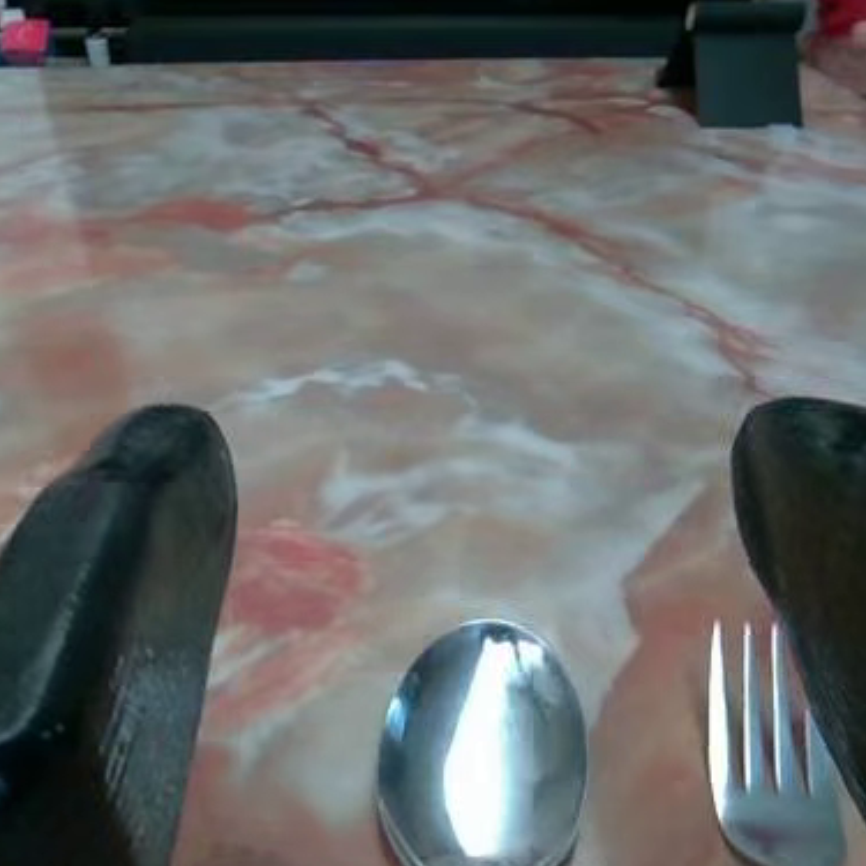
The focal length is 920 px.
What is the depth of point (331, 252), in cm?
40.3
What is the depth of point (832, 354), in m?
0.32
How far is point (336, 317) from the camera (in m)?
0.35
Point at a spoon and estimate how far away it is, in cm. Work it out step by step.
Position in the image: (479, 770)
Edges: (377, 804), (580, 804)
Span in the image = 580 - 377 = 203 px
Real span: about 3.6 cm
Depth = focal length * real span / span in the image = 920 * 3.6 / 203 = 16.3 cm
